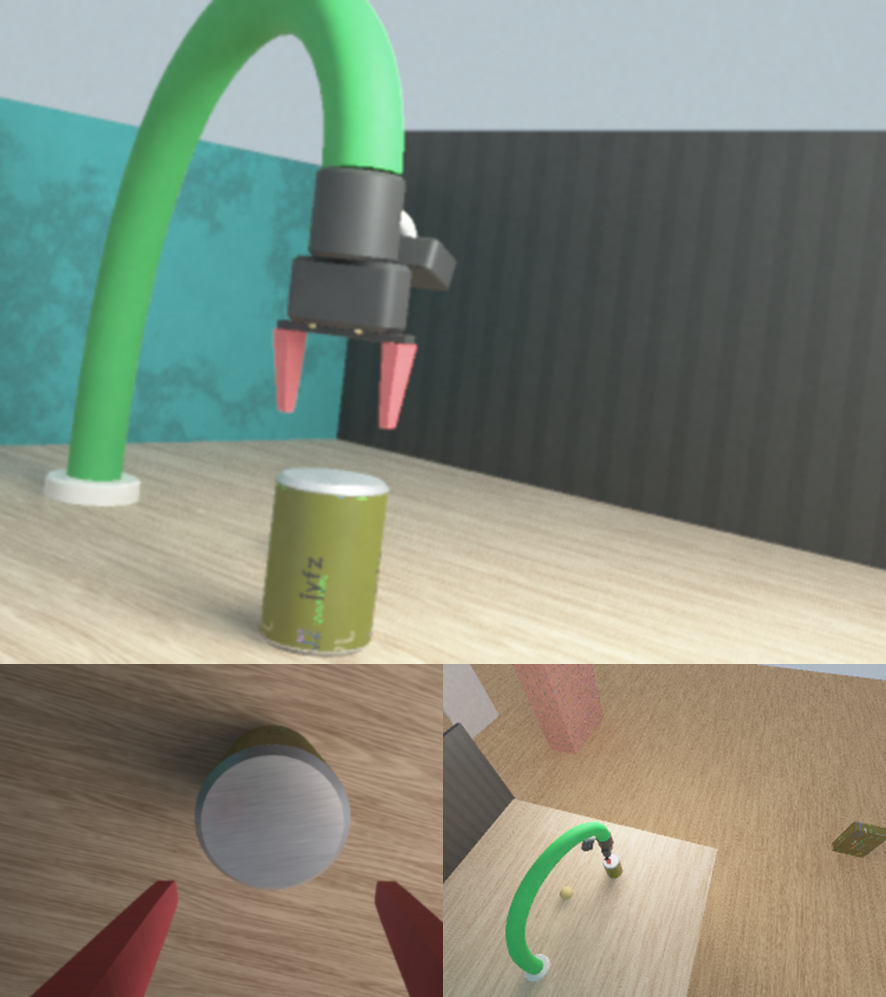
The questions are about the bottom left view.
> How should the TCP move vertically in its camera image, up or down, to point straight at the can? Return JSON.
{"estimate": "up"}
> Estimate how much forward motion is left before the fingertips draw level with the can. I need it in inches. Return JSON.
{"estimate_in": 1.5}
